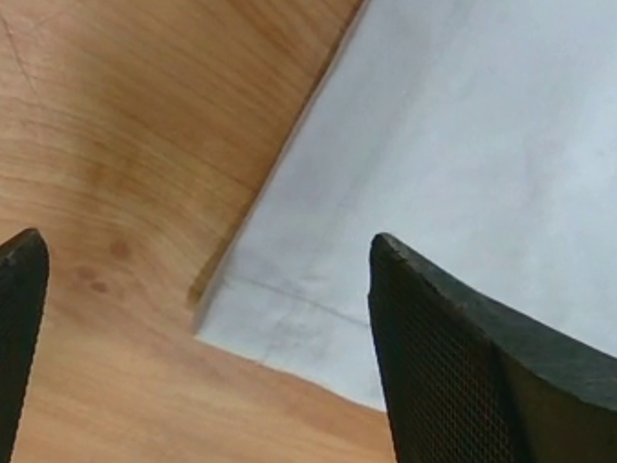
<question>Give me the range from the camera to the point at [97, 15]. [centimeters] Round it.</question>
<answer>The depth is 16 centimeters.</answer>
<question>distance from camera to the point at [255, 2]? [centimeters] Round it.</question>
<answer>16 centimeters, roughly.</answer>
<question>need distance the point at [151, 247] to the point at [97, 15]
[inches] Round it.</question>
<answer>They're about 2 inches apart.</answer>
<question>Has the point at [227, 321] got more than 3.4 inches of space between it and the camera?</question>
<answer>yes</answer>
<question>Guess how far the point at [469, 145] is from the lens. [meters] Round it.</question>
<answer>Its depth is about 0.19 meters.</answer>
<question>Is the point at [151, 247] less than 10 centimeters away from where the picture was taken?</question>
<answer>no</answer>
